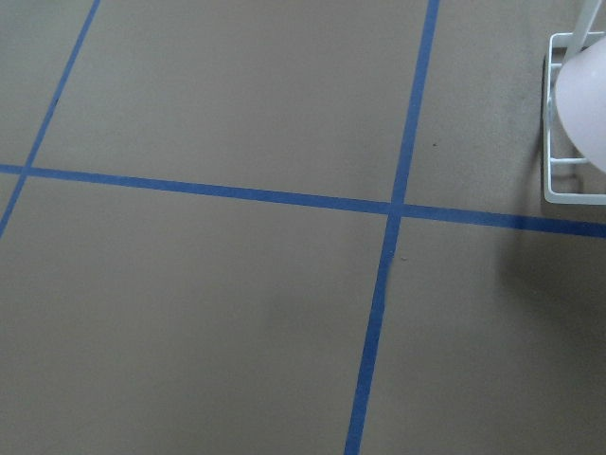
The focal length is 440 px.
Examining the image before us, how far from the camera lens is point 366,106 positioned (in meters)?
0.371

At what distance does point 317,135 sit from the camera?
37.6 centimetres

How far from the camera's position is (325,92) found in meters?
0.388

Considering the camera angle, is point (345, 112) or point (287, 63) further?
point (287, 63)

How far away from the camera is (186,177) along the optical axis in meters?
0.402

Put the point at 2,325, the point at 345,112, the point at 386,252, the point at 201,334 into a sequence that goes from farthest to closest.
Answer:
the point at 2,325
the point at 345,112
the point at 201,334
the point at 386,252

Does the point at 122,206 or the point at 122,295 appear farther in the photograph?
the point at 122,206

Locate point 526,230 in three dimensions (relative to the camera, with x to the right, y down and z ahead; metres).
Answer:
(0.154, 0.003, 0.302)

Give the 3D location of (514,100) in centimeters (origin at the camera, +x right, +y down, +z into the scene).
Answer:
(16.1, -9.6, 33.5)

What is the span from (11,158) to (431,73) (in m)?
0.446

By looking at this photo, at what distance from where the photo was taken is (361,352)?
30.7cm

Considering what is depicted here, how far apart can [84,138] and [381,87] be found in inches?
12.11

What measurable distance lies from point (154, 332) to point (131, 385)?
1.74 inches

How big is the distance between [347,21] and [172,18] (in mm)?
201

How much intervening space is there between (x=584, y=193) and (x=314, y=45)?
0.849 ft

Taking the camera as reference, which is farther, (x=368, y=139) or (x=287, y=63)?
(x=287, y=63)

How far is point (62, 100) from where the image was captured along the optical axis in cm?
48.7

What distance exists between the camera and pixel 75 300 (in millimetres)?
392

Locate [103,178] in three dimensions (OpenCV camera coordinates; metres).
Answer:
(-0.197, -0.047, 0.431)

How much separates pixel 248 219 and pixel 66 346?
0.194 metres

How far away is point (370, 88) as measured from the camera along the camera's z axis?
376mm

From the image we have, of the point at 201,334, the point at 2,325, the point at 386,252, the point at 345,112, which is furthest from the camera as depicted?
the point at 2,325

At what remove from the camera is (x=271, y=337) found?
329 millimetres
